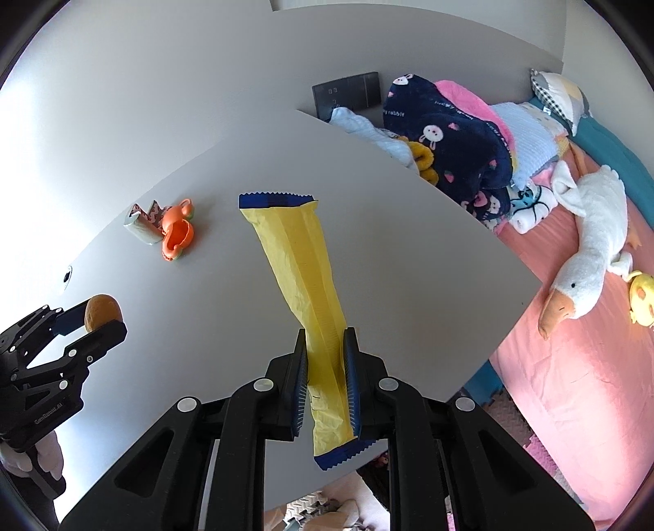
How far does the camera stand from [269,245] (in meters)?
0.104

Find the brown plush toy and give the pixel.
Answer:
(102, 313)

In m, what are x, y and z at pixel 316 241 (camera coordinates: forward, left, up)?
(0.109, 0.004, 0.014)

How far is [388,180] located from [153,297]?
0.300m

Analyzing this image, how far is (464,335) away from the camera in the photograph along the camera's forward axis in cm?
17.4

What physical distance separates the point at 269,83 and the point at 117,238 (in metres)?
0.375

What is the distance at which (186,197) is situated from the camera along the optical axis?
0.313 metres

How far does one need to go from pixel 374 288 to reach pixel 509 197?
42.3cm

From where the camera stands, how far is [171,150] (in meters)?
0.336

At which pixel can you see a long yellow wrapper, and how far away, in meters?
(303, 266), 0.105 meters

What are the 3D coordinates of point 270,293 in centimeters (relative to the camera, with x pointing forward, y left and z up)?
(21.6, 5.0, -1.7)

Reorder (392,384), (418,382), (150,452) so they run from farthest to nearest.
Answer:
(418,382)
(392,384)
(150,452)

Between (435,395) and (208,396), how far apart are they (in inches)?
7.08

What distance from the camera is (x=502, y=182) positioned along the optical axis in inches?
13.69

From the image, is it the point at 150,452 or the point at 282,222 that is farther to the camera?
the point at 282,222

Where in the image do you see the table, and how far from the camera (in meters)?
(409,266), 0.212 meters

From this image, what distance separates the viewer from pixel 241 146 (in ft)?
1.189

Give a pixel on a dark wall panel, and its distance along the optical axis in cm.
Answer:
[348,94], 43.5 cm

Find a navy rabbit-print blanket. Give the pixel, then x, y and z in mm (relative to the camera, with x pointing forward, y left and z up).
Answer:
(450, 135), at (352, -216, 244)

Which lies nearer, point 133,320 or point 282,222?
point 282,222

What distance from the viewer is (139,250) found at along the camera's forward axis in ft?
0.904

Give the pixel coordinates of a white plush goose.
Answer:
(589,245)

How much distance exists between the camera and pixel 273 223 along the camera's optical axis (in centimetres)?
10.0
